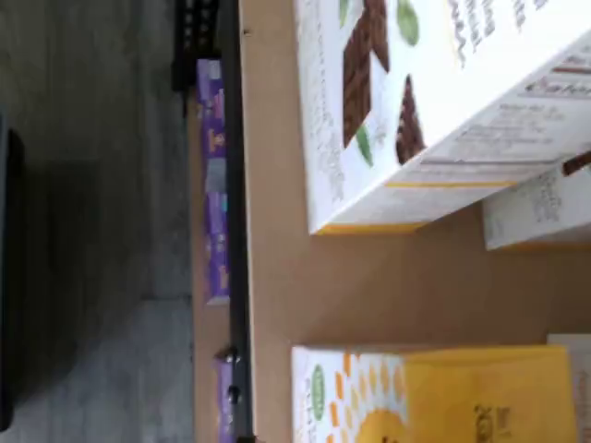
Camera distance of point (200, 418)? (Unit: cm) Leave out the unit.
86.2
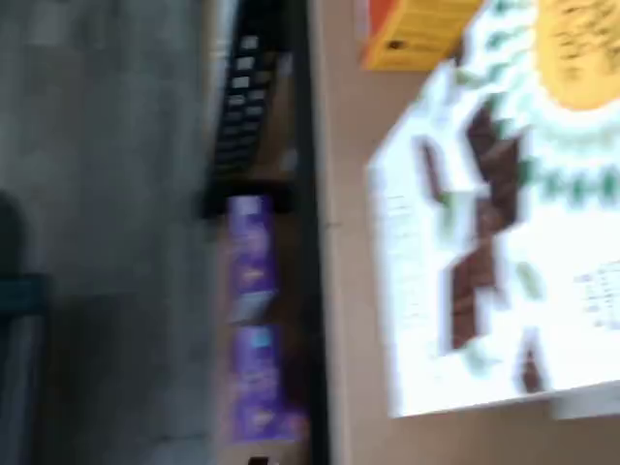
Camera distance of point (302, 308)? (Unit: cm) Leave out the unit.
36.7
